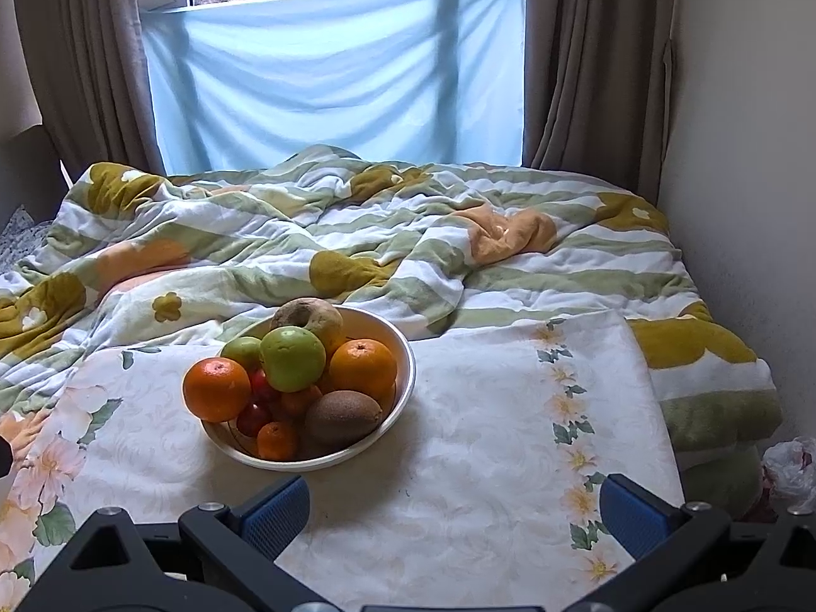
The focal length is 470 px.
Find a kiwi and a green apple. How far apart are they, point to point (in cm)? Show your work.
Kiwi: at (341, 416), depth ≈ 34.9 cm
Green apple: at (292, 351), depth ≈ 35.3 cm
Offset in the image plane ≈ 6.4 cm
Depth offset = 35.3 - 34.9 = 0.4 cm
Total distance = √(offset in the image plane² + depth offset²) = √(6.4² + 0.4²) = 6.4 cm
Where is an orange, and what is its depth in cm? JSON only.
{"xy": [215, 385], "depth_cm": 33.9}
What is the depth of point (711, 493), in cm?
62.1
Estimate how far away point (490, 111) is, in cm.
139.7
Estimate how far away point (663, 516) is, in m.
0.096
